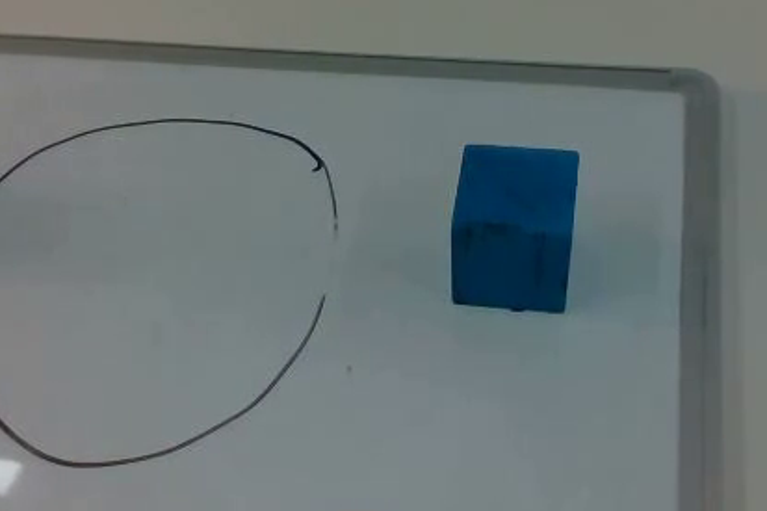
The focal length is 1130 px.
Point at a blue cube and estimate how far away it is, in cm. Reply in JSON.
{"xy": [513, 205], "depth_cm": 45.0}
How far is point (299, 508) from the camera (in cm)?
42.3
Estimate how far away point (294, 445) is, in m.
0.442
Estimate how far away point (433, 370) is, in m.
0.461
